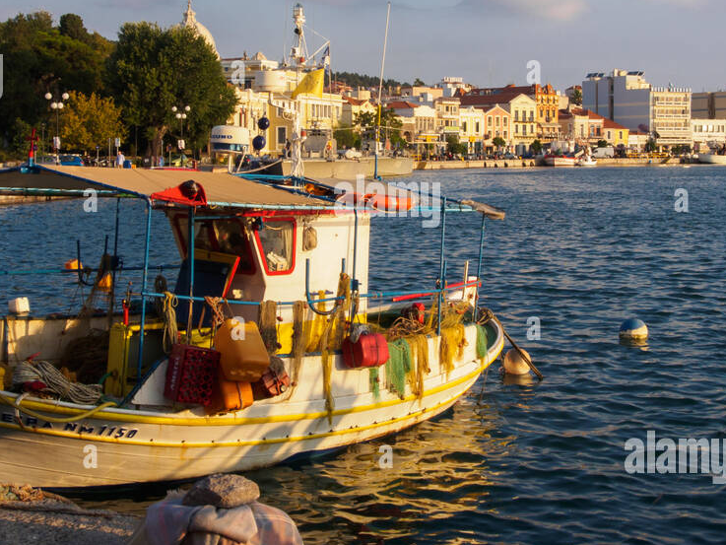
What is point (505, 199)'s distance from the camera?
3084 inches

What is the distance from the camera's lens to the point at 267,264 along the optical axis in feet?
47.1

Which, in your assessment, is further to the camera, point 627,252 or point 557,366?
point 627,252

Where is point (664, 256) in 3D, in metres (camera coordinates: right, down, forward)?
(12.48, -0.65, 38.84)

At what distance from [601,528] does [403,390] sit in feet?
12.9

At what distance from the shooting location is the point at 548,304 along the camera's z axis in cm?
2759

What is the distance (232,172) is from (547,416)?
697cm

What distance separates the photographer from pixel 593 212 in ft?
212

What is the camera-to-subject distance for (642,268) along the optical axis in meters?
35.1

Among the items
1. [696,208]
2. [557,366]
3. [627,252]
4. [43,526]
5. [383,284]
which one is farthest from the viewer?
[696,208]

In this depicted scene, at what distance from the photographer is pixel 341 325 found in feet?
46.7

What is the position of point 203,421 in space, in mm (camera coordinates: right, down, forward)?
(-2063, 1924, 12379)

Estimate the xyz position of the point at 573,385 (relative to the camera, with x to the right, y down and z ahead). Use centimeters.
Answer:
(418, 224, 1872)

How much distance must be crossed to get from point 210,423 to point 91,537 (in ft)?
11.2

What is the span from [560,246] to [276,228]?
2964 centimetres

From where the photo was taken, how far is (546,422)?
54.1 feet

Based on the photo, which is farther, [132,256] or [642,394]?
[132,256]

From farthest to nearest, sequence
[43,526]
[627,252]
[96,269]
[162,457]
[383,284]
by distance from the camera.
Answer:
[627,252] → [383,284] → [96,269] → [162,457] → [43,526]

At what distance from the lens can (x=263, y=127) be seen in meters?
16.3

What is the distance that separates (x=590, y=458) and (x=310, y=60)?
13216 millimetres

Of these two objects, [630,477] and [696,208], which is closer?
[630,477]

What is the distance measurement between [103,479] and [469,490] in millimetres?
4964

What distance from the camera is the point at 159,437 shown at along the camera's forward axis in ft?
40.1
